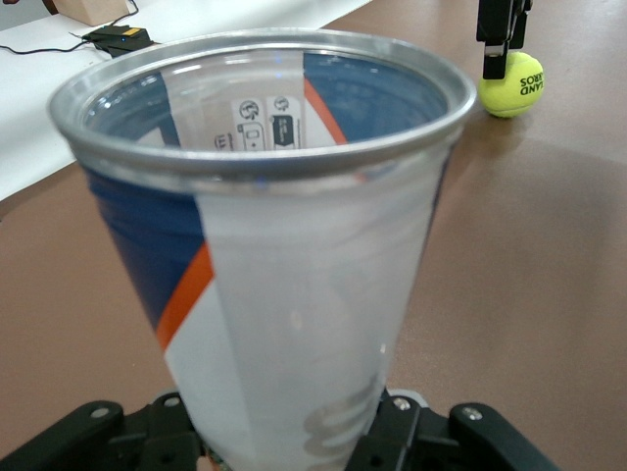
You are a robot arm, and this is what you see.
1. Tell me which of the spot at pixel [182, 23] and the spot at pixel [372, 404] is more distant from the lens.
spot at pixel [182, 23]
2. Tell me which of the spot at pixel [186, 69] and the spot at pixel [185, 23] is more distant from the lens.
spot at pixel [185, 23]
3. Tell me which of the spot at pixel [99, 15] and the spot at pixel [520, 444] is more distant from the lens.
spot at pixel [99, 15]
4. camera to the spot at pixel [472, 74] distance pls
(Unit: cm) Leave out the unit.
52
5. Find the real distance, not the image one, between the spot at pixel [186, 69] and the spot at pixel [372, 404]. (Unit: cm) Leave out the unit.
12
